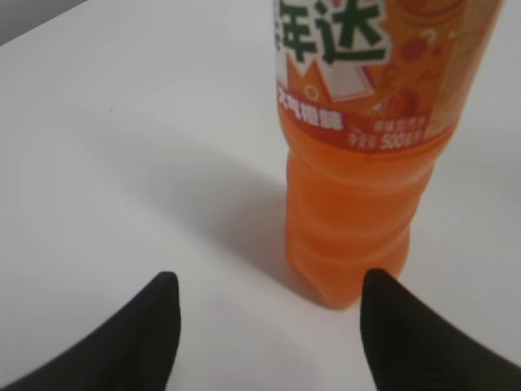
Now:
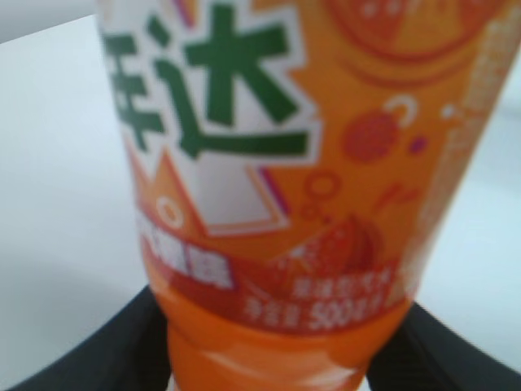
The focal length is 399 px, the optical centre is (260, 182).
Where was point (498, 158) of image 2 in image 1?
out of view
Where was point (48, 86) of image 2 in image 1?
out of view
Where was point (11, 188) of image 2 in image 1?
[238, 70]
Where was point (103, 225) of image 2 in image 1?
hidden
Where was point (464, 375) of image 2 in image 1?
on the gripper
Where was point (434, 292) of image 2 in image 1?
out of view
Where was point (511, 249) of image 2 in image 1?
out of view
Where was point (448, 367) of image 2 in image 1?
on the gripper
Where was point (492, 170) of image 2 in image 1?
out of view
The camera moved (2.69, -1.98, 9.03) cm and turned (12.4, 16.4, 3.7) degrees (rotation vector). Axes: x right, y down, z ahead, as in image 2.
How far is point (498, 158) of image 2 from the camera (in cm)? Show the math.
Same point in image 1: out of view, so can't triangulate
Depth ≈ 28.3 cm
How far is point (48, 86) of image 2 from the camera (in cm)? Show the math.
Same point in image 1: out of view, so can't triangulate
Depth ≈ 33.8 cm
